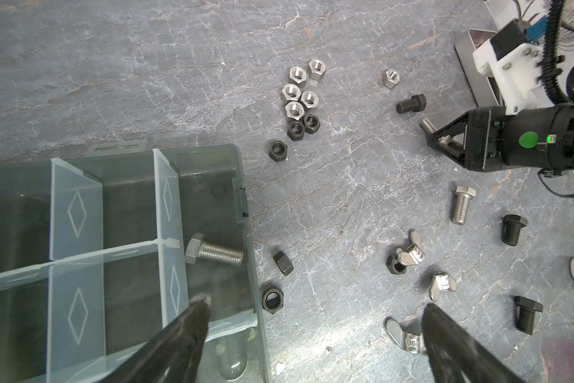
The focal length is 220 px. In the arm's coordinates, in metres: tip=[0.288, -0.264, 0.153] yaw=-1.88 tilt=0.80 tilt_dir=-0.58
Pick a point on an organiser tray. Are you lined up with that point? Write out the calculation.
Organiser tray: at (247, 205)
Going straight down, the gripper lands at: (275, 283)
Error right in the image ≈ -0.034 m
Error up in the image ≈ 0.068 m
Image right, in the arm's axes = (cos(yaw), sin(yaw)) = (cos(-1.88), sin(-1.88)) = (-0.304, -0.953)
Image up, in the arm's axes = (-sin(yaw), cos(yaw)) = (0.953, -0.304)
Move = error right × image right + error up × image up = -0.034 × (-0.304, -0.953) + 0.068 × (0.953, -0.304) = (0.075, 0.012) m
Target = tip + move = (0.288, -0.264) + (0.075, 0.012) = (0.363, -0.252) m
Length of the move = √(0.075² + 0.012²) = 0.076 m
Lined up (within 0.02 m)? 0.076 ≥ 0.02, so no
